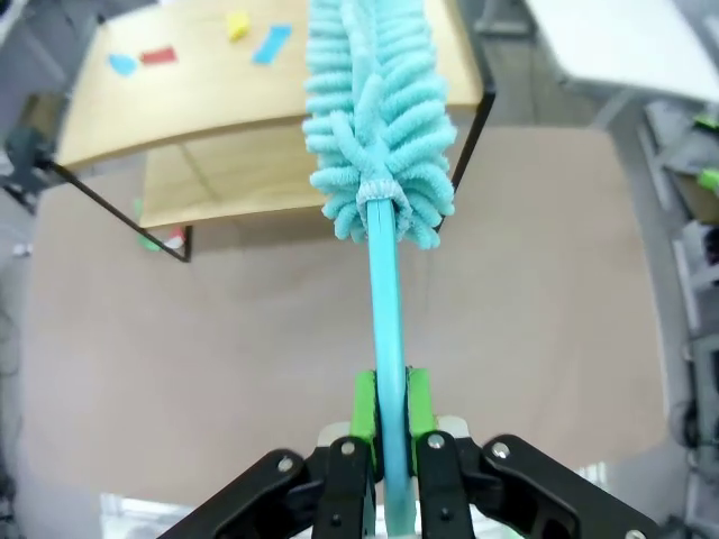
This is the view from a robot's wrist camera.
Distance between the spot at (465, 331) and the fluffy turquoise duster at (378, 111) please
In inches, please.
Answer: 19.9
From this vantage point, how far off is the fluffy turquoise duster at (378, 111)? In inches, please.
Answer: 5.2
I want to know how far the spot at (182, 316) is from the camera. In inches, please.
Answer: 23.8
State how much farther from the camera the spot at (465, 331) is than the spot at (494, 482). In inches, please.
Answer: 19.9
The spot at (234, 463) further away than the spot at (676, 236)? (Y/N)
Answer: N
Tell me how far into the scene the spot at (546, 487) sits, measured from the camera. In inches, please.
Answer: 3.1
